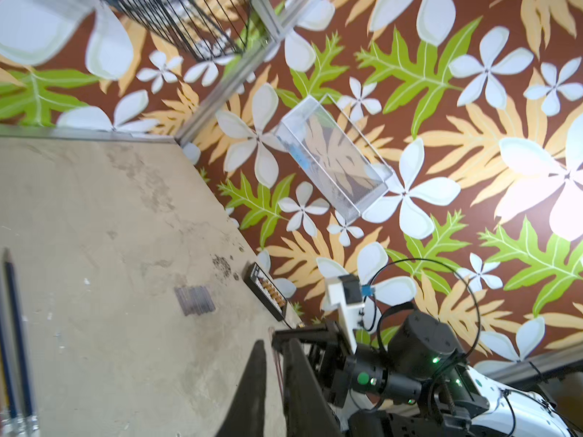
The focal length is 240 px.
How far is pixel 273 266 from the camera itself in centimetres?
78.7

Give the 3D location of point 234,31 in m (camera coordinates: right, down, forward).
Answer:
(-0.128, -0.387, 0.531)

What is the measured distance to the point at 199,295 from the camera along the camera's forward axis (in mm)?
453

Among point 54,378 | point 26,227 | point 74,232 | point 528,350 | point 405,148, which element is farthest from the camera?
point 528,350

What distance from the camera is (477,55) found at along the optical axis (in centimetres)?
55.6

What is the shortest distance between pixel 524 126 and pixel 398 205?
29.0cm

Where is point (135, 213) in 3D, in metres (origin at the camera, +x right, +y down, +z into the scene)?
(-0.289, -0.008, 0.436)

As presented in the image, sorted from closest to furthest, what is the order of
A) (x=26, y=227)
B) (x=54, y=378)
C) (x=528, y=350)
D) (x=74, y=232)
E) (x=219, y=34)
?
(x=54, y=378) < (x=26, y=227) < (x=74, y=232) < (x=219, y=34) < (x=528, y=350)

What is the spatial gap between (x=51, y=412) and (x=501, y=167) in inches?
33.41

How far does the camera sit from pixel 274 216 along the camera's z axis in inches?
29.42

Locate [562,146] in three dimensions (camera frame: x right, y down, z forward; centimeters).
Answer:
(57.4, -14.3, 55.9)

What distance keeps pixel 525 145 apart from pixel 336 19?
505mm

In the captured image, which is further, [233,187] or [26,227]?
[233,187]

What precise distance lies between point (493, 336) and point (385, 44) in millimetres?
738

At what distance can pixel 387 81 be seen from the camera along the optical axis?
60.3cm

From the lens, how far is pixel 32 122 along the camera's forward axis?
37.6cm

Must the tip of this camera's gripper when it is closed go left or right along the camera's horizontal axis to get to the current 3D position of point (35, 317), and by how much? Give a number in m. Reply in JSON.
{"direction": "left", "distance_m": 0.277}

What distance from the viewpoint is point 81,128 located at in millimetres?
454

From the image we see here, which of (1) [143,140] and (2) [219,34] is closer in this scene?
(2) [219,34]

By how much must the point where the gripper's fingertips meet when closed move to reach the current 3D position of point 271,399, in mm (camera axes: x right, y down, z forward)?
(-34, 277, 378)

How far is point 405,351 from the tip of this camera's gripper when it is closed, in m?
0.287

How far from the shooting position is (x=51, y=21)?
288mm

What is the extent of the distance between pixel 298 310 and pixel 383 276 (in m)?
0.282

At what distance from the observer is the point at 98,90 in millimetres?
417

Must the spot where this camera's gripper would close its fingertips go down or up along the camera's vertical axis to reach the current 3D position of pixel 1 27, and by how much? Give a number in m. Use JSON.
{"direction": "up", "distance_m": 0.257}

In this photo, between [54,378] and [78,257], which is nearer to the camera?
[54,378]

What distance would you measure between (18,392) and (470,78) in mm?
862
